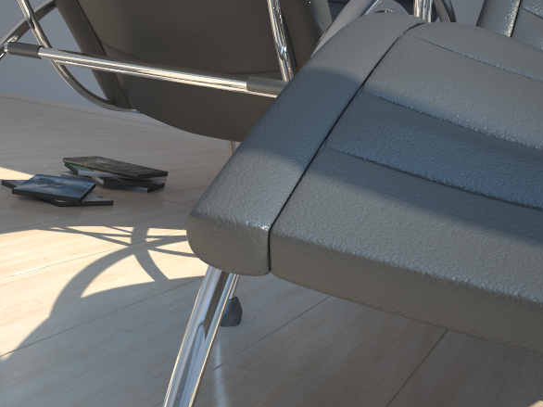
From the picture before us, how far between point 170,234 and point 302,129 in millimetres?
1439

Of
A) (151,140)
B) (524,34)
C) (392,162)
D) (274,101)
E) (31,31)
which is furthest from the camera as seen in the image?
(31,31)

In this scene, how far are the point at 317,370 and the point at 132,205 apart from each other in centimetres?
124

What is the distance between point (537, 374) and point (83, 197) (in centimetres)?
136

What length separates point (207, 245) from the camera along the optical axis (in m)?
0.62

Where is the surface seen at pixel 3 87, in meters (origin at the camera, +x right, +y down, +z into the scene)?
(-1.88, -0.81, 5.63)

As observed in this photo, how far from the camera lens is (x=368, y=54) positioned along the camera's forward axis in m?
0.87

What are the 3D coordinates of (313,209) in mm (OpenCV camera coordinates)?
(31, 5, 615)

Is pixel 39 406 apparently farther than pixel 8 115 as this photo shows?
No

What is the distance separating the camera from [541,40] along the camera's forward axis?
1.73 m

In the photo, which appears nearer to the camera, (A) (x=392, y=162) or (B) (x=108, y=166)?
(A) (x=392, y=162)

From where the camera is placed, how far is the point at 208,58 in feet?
6.25

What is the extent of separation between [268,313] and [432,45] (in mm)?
770

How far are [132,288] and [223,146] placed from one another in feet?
9.79

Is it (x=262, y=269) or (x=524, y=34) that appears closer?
(x=262, y=269)

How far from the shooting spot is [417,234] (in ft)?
1.95

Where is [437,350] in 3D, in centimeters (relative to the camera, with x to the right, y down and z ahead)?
(30, 26, 151)

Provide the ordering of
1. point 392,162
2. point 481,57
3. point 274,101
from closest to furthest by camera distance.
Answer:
1. point 392,162
2. point 274,101
3. point 481,57

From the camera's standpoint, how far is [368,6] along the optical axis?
1157mm

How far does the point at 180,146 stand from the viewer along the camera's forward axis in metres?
4.21

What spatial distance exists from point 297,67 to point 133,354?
87 cm

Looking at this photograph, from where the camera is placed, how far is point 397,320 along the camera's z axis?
1663 mm

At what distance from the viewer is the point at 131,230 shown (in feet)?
6.85
